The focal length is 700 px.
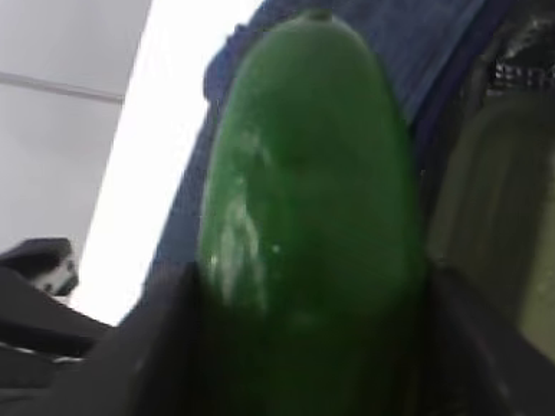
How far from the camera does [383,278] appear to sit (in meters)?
0.104

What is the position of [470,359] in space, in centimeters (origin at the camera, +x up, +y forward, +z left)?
(-1.9, 8.9, -2.4)

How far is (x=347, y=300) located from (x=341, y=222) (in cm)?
1.1

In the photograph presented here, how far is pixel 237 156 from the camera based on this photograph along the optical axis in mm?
106

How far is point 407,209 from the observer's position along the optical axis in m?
0.109

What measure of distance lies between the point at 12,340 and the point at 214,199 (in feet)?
0.462

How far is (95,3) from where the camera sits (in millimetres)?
819

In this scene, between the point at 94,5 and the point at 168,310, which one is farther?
the point at 94,5

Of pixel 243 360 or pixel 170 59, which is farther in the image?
pixel 170 59

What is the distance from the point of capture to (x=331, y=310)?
10.1 centimetres

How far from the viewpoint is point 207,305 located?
0.107 meters

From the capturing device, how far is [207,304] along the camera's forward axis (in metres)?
0.107

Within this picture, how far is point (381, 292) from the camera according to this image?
103 mm

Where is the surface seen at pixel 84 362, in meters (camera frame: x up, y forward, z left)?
(-0.019, 0.090, 0.024)

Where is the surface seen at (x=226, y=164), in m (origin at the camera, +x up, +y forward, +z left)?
(0.007, 0.108, 0.008)

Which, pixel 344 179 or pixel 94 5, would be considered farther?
pixel 94 5

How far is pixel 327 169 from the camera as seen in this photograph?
0.103 metres

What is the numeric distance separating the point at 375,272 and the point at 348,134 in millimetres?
21

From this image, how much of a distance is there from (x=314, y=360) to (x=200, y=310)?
2.0 cm

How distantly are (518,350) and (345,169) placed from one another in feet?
0.113
